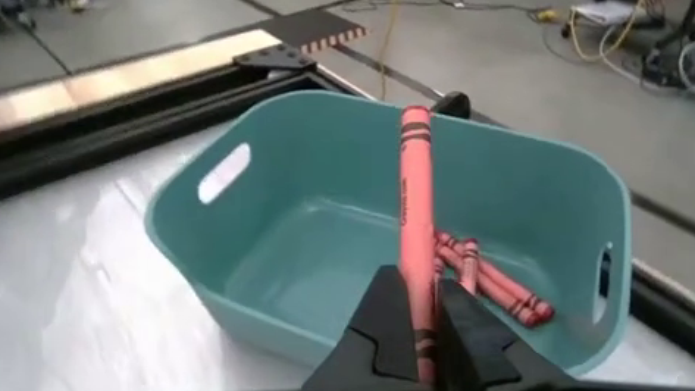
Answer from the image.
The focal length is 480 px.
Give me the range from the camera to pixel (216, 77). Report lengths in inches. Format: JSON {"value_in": 18.0}
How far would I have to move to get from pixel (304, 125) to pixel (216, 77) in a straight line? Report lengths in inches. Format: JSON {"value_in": 7.7}
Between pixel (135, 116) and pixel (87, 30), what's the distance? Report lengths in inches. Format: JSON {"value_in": 108.9}
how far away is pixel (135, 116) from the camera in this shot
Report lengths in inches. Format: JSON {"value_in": 16.5}
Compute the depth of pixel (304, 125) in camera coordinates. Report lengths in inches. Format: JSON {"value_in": 11.7}
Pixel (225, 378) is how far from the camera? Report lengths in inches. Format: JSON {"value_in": 9.4}
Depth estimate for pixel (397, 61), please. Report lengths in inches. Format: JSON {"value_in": 98.7}
